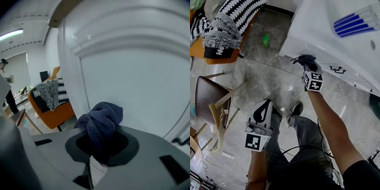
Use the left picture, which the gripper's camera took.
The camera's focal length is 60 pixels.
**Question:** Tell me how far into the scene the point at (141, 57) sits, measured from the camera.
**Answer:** About 39 mm.

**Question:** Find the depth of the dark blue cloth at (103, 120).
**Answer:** About 77 mm.

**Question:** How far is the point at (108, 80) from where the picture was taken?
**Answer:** Somewhere near 78 mm.

